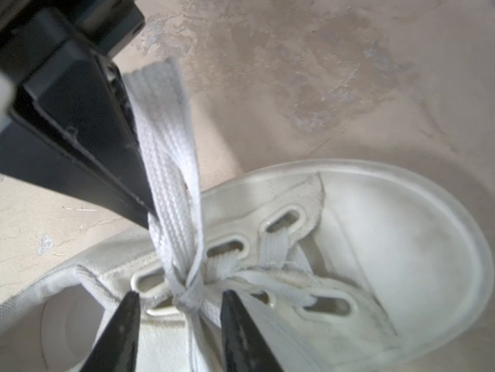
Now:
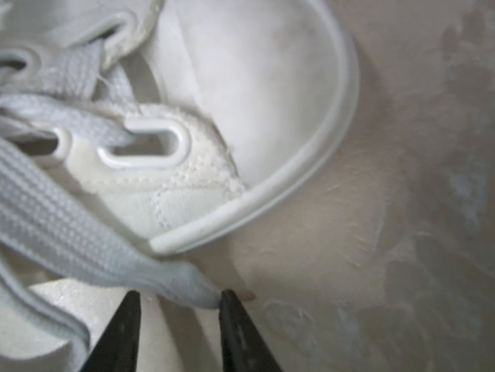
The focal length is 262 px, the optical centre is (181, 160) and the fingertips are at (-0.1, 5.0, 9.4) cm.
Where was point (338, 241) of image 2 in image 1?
out of view
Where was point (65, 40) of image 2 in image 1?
[261, 224]
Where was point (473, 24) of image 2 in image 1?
out of view
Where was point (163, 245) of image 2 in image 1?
[343, 371]
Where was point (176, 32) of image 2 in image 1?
[335, 224]
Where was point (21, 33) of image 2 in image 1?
[234, 221]
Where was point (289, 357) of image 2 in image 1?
out of view
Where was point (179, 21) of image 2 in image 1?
[337, 218]
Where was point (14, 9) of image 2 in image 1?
[220, 195]
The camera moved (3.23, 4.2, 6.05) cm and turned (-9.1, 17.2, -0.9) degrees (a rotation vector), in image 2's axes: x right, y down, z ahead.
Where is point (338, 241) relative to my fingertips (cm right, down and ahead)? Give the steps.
In image 1: out of view, so can't triangulate
Estimated depth ≈ 10.8 cm
Right of the camera = (x − centre x) × depth / focal length = (338 − 181) × 10.8 / 262 = 6.5 cm
Down from the camera = (y − centre y) × depth / focal length = (241 − 160) × 10.8 / 262 = 3.3 cm
Offset = (right, down, depth) − fingertips = (6.5, 3.3, 10.8) − (-0.1, 5.0, 9.4) = (6.6, -1.7, 1.4) cm
Would the fingertips close on that exact spot? no
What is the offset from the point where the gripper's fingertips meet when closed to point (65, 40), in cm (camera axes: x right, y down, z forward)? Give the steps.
In image 1: (261, 224)
Lens distortion: small, but non-square pixels can throw off triangulation
Estimated depth ≈ 7.6 cm
Right of the camera ≈ -3.4 cm
Down from the camera ≈ -3.3 cm
Offset = (right, down, depth) − fingertips = (-3.4, -3.3, 7.6) − (-0.1, 5.0, 9.4) = (-3.3, -8.3, -1.8) cm
Would the fingertips close on that exact spot? no
